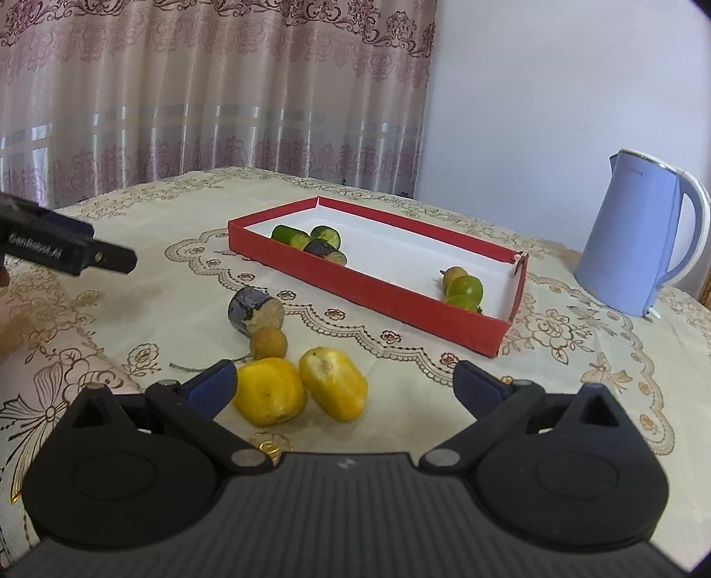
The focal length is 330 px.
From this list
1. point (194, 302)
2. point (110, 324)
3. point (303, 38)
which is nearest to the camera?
point (110, 324)

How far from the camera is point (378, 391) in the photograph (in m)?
0.211

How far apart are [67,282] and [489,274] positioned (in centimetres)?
49.7

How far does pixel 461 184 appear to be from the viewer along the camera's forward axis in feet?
4.111

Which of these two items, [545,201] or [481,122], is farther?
[481,122]

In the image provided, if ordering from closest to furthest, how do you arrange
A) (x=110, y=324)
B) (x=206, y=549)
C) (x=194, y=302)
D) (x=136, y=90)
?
(x=206, y=549), (x=110, y=324), (x=194, y=302), (x=136, y=90)

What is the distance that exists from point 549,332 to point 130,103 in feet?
3.464

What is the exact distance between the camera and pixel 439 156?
4.251 feet

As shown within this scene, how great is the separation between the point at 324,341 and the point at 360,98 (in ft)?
3.825

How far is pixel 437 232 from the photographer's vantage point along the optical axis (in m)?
0.429

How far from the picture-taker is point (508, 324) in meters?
0.233

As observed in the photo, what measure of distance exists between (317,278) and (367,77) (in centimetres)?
113.6

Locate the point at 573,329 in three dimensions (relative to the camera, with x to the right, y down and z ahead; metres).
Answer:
(0.251, 0.052, 0.299)

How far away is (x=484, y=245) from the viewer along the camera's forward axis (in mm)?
399

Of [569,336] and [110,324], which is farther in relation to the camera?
[569,336]

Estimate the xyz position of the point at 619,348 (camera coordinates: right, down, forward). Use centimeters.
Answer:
(30.7, 7.4, 27.1)

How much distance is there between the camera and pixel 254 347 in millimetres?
215

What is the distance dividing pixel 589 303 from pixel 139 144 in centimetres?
110.6

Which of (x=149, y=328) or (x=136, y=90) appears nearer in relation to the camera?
(x=149, y=328)

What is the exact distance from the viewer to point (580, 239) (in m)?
0.920

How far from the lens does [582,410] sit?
63 millimetres

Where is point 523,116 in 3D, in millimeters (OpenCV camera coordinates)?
(641, -598, 960)

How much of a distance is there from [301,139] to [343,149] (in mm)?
191
